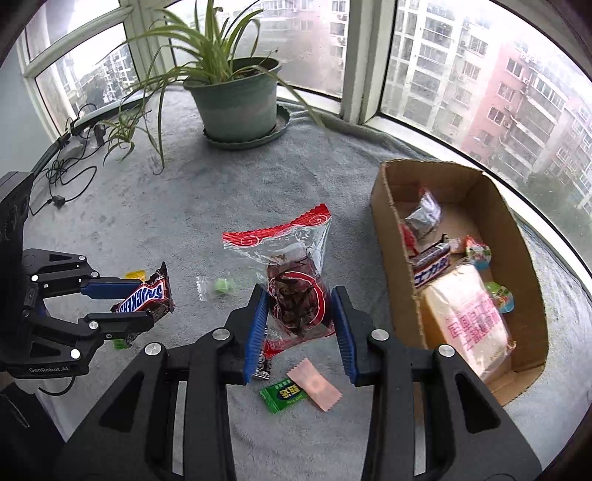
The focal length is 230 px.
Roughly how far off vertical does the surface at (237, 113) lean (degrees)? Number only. 6
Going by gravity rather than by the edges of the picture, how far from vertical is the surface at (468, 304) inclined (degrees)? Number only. 79
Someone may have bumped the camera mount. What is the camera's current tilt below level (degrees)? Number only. 59
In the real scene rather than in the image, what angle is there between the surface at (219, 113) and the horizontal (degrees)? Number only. 82
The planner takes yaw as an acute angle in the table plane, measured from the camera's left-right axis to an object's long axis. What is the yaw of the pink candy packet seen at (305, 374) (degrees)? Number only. 49
